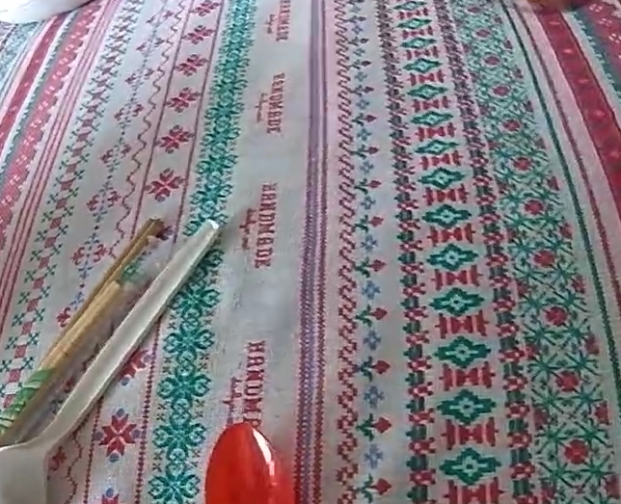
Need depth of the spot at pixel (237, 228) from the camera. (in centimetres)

Maybe 22.9 centimetres.

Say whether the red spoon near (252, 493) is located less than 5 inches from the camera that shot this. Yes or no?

No.

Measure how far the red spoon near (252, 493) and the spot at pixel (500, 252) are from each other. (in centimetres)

My estimate is 11.3 centimetres.

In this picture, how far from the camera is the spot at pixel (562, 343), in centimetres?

Maybe 17.0 centimetres.

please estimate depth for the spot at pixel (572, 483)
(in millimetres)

That's 144 millimetres.

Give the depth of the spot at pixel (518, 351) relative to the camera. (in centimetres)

17.2 centimetres from the camera.

